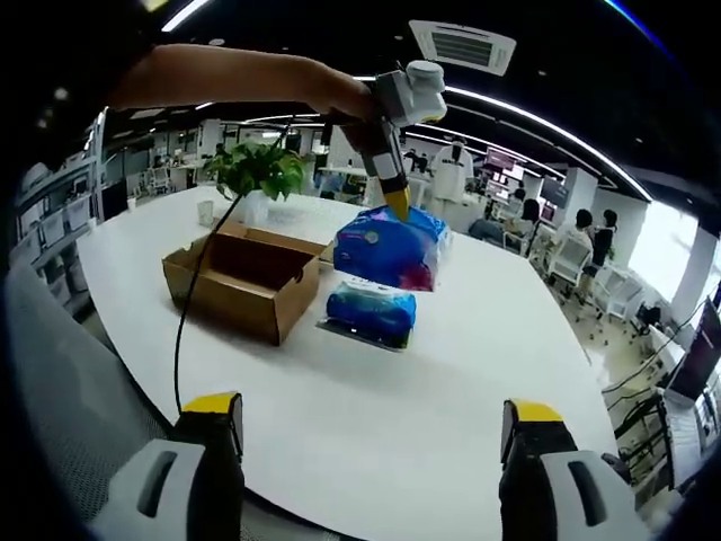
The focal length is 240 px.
To put a marker next to the plant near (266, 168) on the side farthest from the blue tissue pack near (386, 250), should it go on the left or right of the plant in the photo?
Answer: left
If I exchange the positions of the plant and the blue tissue pack, which way does the blue tissue pack travel in this photo, left or right?
Answer: left
Does the blue tissue pack miss out on being the more distant of it and the plant from the lens?
Answer: yes
If the image were mirrored left to right before planning, on which side, right or left, would the box near (249, 264) appear?
Answer: right
If a depth map placed the plant at the distance where the blue tissue pack really is, would the mapped distance for the plant be too low or too high?
Answer: too low
